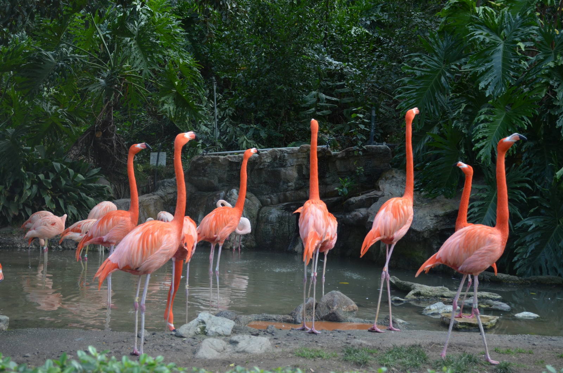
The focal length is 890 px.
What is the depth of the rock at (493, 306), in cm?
725.0
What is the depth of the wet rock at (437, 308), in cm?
708.0
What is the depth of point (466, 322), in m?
5.800
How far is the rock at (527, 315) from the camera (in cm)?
615.0
